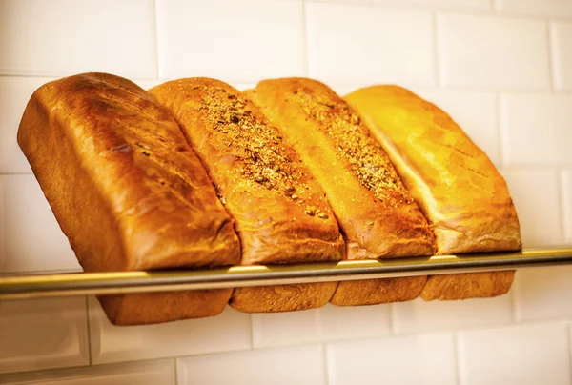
Q1. What distance is the rectangular wall tile @ (167, 337) from the camera at, in cm?
A1. 107

Q2. Distance of the loaf of bread @ (127, 192) relative to the rectangular wall tile @ (167, 337), in cm?
A2. 24

Q3. I'd like the distance from the camera to the surface at (296, 303). Answer in cm.
A3. 98

Q4. Range to the loaf of bread @ (127, 192), in cm?
A4. 89

Q5. Is it the surface at (535, 77) or the surface at (389, 134) that's closer to the camera?
A5. surface at (389, 134)

